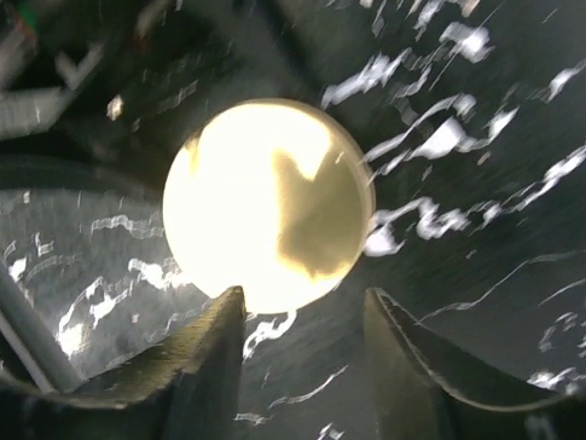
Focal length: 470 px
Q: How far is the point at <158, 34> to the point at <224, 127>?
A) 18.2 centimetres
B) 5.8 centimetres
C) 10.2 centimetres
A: C) 10.2 centimetres
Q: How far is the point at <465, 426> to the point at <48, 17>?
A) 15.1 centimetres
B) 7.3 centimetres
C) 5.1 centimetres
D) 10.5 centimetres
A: A) 15.1 centimetres
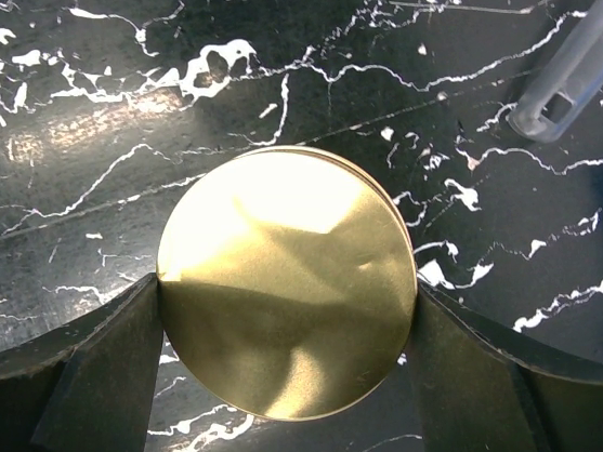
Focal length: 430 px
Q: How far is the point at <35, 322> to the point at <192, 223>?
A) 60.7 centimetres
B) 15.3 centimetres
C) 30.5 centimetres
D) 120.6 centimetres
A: B) 15.3 centimetres
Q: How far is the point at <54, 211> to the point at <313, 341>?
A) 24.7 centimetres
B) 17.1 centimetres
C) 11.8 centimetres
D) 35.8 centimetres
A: B) 17.1 centimetres
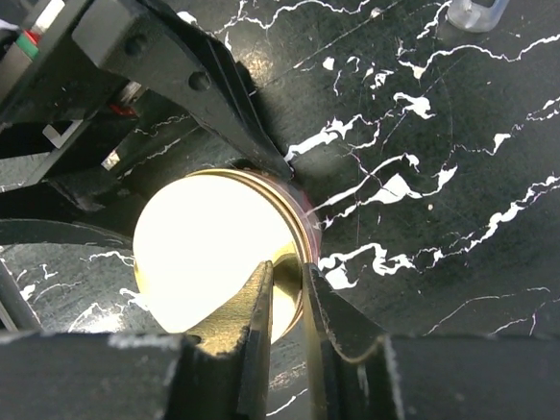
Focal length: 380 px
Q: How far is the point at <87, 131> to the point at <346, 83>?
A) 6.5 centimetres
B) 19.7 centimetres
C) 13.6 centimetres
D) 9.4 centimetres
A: C) 13.6 centimetres
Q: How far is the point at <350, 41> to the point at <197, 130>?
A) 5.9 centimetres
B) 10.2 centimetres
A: B) 10.2 centimetres
